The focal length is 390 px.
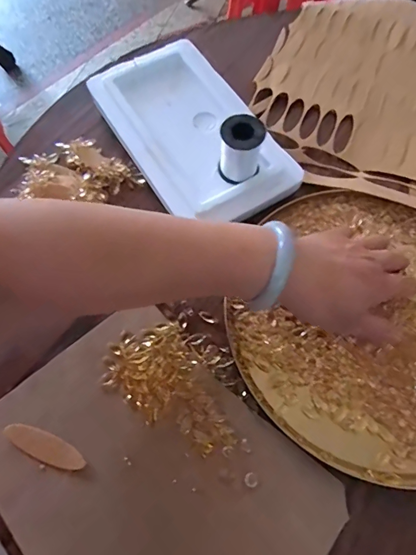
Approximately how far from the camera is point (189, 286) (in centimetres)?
30.6

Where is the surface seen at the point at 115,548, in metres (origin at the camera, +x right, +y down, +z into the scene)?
(-0.067, 0.195, 0.281)

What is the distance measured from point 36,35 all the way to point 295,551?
7.255ft

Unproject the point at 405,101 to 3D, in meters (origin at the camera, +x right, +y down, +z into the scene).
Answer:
(0.258, -0.229, 0.509)

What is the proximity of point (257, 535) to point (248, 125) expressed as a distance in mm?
348

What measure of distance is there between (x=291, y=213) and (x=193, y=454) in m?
0.255

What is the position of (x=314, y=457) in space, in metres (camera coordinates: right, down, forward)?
(0.085, 0.144, 0.311)

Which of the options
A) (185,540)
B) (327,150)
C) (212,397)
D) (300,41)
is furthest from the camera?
(300,41)

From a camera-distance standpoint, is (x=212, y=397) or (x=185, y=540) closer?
(x=185, y=540)

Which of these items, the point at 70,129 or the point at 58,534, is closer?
the point at 58,534

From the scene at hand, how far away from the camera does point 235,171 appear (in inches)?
16.24

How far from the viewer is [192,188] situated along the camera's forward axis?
1.328ft

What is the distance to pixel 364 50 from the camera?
54.9cm

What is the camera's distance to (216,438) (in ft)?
1.034

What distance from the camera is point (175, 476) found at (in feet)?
0.996

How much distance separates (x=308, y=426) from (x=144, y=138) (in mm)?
336

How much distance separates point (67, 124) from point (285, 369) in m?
0.391

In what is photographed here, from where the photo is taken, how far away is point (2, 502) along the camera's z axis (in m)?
0.294

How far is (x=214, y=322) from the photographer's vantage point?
1.202ft

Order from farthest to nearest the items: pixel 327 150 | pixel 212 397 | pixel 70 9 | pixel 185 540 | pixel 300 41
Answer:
pixel 70 9
pixel 300 41
pixel 327 150
pixel 212 397
pixel 185 540

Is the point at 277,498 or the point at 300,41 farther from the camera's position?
the point at 300,41

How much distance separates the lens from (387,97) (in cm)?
50.9

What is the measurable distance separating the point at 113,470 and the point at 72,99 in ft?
1.434
